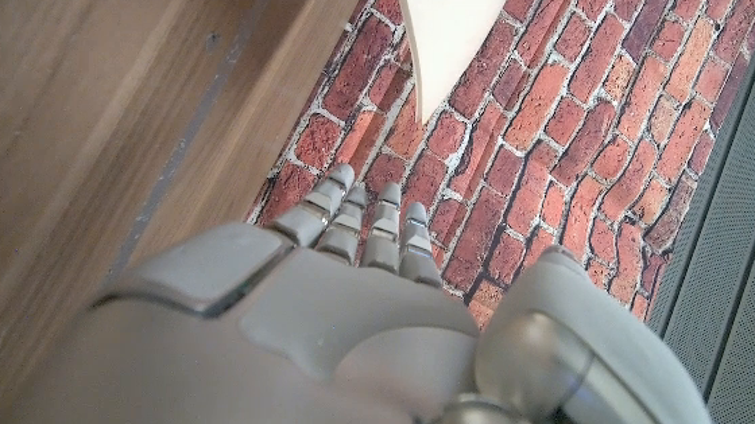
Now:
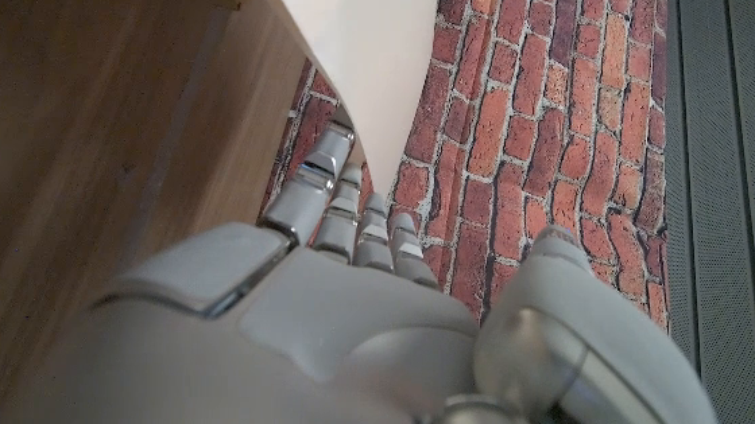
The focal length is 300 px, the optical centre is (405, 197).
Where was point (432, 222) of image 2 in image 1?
[456, 177]
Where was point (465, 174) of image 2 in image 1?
[500, 141]
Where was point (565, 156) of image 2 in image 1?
[602, 154]
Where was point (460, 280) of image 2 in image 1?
[467, 238]
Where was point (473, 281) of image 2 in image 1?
[479, 243]
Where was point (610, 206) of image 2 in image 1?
[626, 215]
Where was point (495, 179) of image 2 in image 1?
[527, 155]
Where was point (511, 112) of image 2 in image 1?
[564, 92]
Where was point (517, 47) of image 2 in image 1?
[592, 25]
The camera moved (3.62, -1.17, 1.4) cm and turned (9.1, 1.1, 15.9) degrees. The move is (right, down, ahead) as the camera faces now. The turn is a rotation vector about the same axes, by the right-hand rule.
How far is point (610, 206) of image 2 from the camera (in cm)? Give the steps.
Match in image 1: (626, 215)
Lens distortion: small
With the camera's turn undone = (626, 215) rotated by (-9.1, -1.1, -15.9) degrees = (622, 202)
Disparity in x = 622 - 610 = 12 px
Pixels from centre = 622 - 405 = 217 px
Depth = (focal length × move right - pixels from centre × move ahead) / disparity = (300 × 3.62 - 217 × 1.4) / 12 = (1086 - 303.8) / 12 = 782.2 / 12 = 65.2 cm
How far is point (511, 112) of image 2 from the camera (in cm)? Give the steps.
Match in image 1: (564, 92)
Lens distortion: small, but non-square pixels can throw off triangulation
Depth by eye ≈ 63.7 cm
